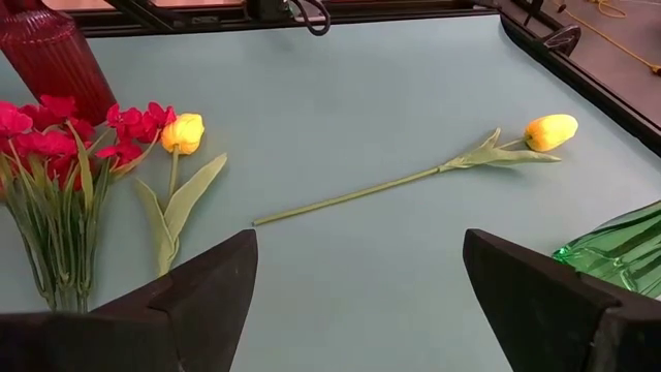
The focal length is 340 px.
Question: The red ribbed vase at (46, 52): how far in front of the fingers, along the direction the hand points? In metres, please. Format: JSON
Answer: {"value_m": 0.196}

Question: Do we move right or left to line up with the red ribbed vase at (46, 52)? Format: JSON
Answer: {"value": "left"}

